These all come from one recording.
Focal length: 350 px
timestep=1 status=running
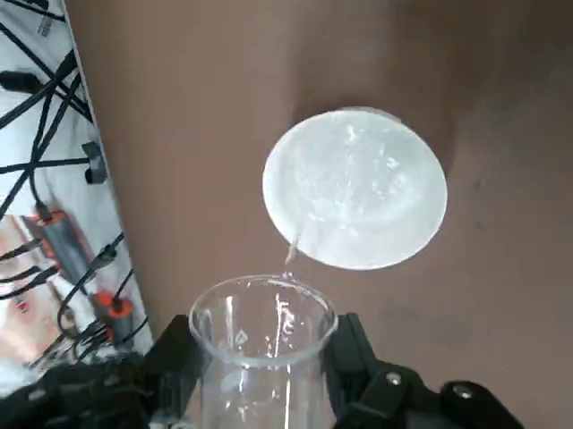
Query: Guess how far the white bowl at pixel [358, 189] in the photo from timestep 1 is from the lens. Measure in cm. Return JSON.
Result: {"result_cm": 23.7}
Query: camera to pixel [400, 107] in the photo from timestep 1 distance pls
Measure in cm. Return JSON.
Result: {"result_cm": 23.0}
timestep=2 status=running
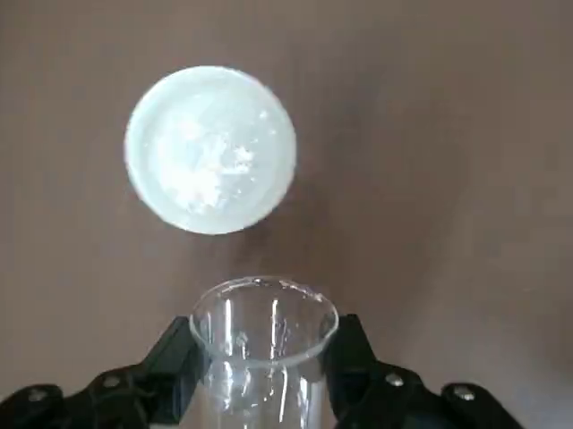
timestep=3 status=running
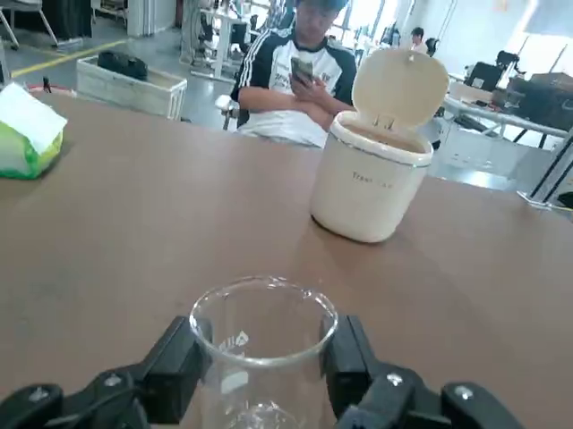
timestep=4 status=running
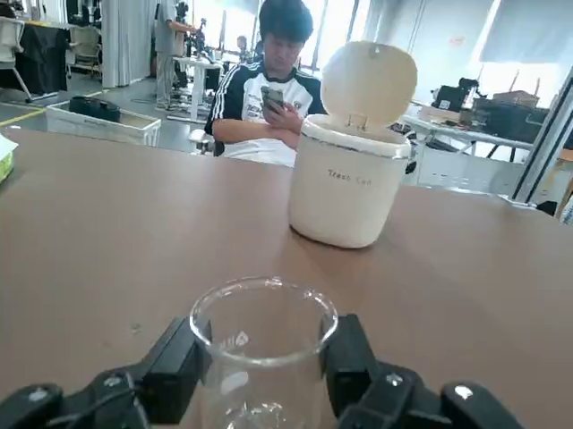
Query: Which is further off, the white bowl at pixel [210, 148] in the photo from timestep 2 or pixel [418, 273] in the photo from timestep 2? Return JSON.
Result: {"result": "pixel [418, 273] in the photo from timestep 2"}
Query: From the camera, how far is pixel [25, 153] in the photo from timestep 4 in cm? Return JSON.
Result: {"result_cm": 51.9}
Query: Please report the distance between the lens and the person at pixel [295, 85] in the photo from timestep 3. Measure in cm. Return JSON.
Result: {"result_cm": 123.2}
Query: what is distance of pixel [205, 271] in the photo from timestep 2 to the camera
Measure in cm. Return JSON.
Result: {"result_cm": 30.7}
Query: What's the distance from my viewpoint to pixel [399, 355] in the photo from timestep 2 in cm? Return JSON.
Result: {"result_cm": 34.7}
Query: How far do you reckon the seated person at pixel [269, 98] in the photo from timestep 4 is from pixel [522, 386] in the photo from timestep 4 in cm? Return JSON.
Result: {"result_cm": 110.1}
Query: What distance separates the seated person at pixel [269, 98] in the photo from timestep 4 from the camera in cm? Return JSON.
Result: {"result_cm": 119.3}
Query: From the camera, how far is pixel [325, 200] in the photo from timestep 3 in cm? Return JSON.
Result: {"result_cm": 45.1}
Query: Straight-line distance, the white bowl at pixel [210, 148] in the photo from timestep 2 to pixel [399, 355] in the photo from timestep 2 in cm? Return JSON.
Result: {"result_cm": 27.1}
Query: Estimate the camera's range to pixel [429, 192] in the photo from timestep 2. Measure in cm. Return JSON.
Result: {"result_cm": 32.6}
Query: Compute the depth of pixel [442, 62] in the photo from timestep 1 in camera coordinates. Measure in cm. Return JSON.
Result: {"result_cm": 20.8}
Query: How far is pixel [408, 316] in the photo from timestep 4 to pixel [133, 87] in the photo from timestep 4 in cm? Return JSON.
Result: {"result_cm": 687.6}
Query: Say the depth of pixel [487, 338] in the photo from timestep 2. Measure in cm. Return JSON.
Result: {"result_cm": 35.9}
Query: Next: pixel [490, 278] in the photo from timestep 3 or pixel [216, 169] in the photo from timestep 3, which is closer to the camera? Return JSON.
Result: {"result": "pixel [490, 278] in the photo from timestep 3"}
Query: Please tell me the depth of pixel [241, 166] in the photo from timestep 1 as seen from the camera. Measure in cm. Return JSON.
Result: {"result_cm": 29.4}
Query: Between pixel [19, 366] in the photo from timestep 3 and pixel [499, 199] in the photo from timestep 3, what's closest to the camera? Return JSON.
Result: {"result": "pixel [19, 366] in the photo from timestep 3"}
